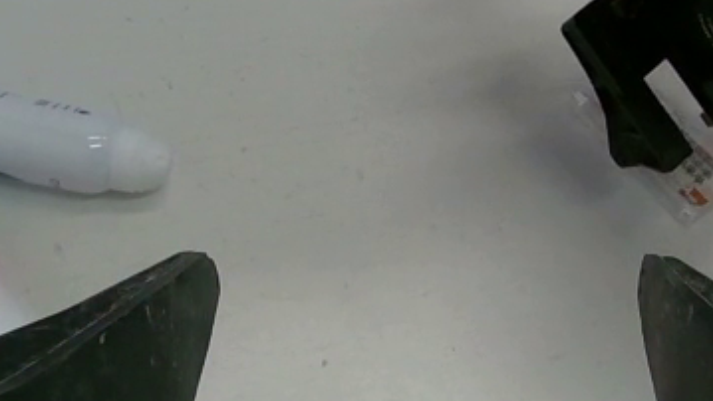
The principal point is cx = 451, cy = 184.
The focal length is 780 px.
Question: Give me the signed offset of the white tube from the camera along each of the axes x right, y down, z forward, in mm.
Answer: (-227, -26, 389)

